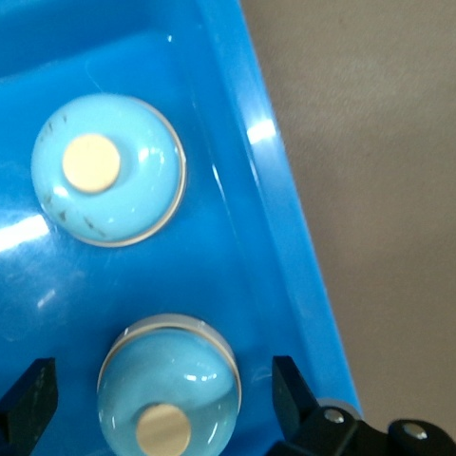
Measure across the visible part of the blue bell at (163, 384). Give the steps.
Actual span ≈ 5.7 cm
Edges: (97, 384), (240, 384)
Apparent span = 240 - 97 = 143 px
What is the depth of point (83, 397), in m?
0.174
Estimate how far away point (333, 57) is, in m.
0.163
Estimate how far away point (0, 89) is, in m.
0.166
